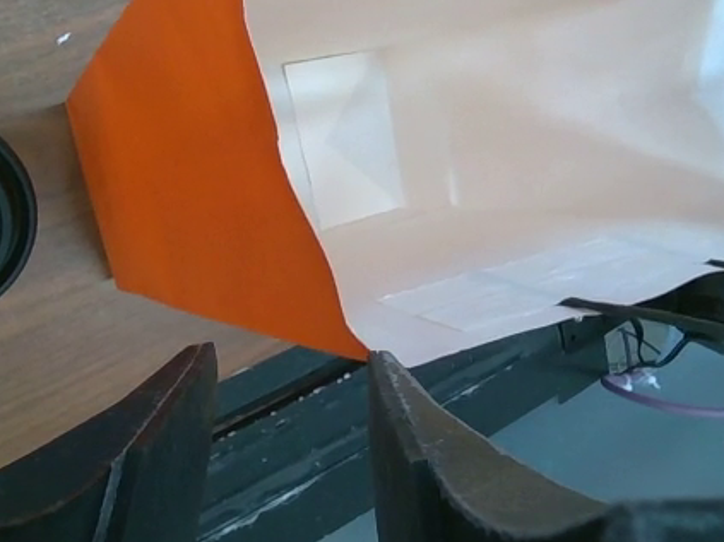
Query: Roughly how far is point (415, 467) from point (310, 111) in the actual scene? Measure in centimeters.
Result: That's roughly 36.6 cm.
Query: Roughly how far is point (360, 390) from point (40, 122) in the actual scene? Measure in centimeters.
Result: That's roughly 28.1 cm.
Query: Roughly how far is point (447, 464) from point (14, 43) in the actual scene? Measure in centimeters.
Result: That's roughly 35.2 cm.
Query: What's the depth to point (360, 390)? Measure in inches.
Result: It's 19.4 in away.
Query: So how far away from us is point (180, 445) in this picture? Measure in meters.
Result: Somewhere near 0.104 m.
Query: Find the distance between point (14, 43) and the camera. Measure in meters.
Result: Maybe 0.338 m.
